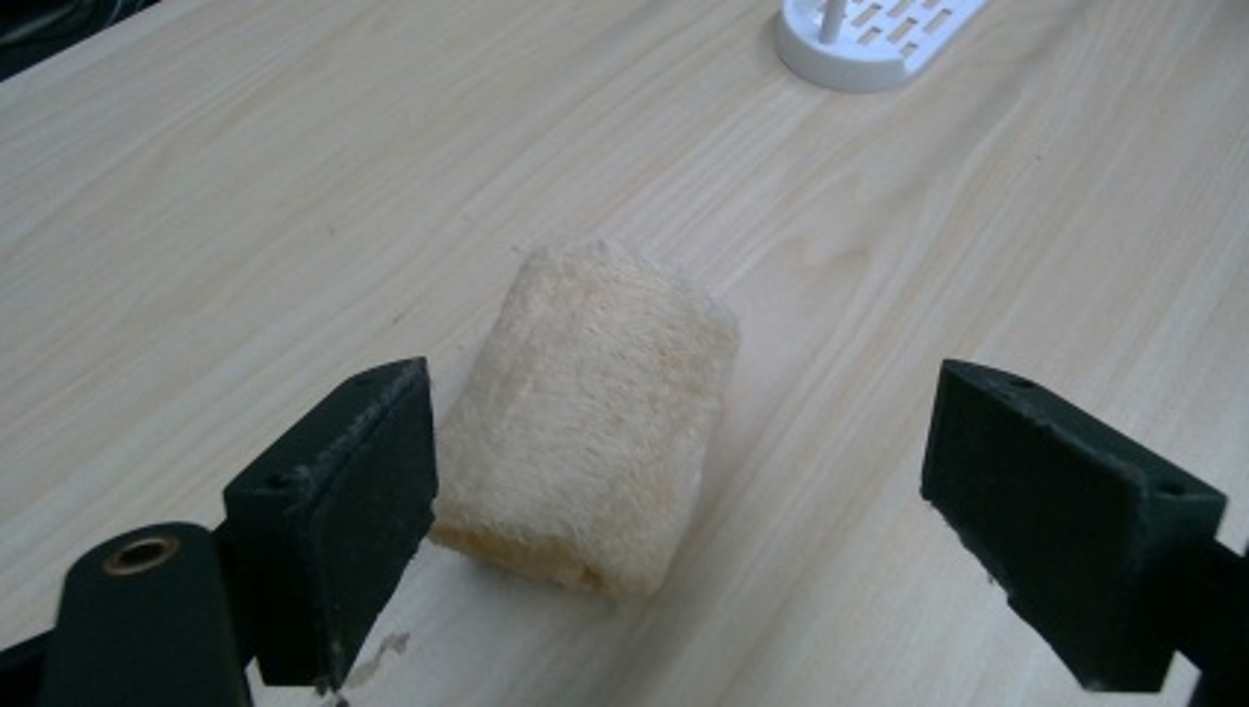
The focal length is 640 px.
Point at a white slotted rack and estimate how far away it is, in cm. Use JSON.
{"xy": [867, 33], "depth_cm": 28.4}
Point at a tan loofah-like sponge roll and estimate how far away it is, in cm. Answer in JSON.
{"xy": [590, 416], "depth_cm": 13.7}
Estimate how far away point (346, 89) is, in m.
0.285
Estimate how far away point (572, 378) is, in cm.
14.0
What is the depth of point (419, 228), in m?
0.243
